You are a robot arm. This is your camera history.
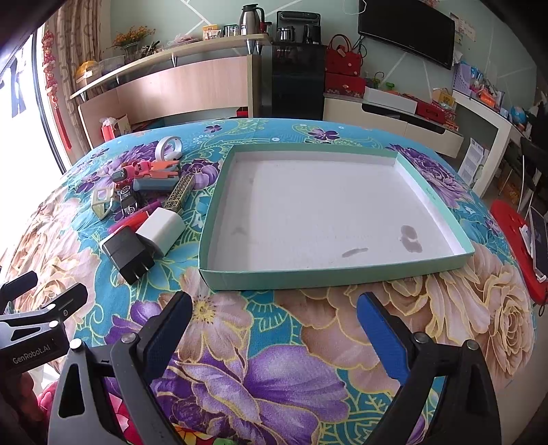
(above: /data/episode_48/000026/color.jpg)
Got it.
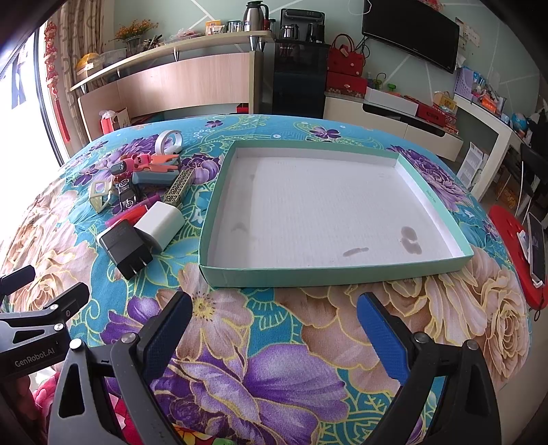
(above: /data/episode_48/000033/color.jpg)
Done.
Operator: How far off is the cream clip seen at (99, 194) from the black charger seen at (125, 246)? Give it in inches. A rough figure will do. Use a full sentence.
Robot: The 3D distance between the black charger seen at (125, 246) and the cream clip seen at (99, 194) comes to 5 inches.
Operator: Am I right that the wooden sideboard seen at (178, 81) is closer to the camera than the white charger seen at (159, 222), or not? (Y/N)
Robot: N
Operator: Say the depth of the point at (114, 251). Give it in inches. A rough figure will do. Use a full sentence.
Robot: Along the camera's viewing axis, the point at (114, 251) is 6 inches out.
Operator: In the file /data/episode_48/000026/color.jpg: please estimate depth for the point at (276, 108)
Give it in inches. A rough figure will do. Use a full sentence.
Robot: The point at (276, 108) lies at roughly 47 inches from the camera.
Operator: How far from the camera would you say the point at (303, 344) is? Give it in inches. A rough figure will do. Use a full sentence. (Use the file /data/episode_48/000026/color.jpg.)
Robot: Looking through the camera, the point at (303, 344) is about 6 inches away.
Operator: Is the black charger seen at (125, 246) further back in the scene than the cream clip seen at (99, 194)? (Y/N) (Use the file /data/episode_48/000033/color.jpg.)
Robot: N
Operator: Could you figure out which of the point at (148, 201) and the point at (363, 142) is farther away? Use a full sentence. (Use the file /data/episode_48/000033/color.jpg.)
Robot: Checking the point at (148, 201) against the point at (363, 142), the farther from the camera turns out to be the point at (363, 142).
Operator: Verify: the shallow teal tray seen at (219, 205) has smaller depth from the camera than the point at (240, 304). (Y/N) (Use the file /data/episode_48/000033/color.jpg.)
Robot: N
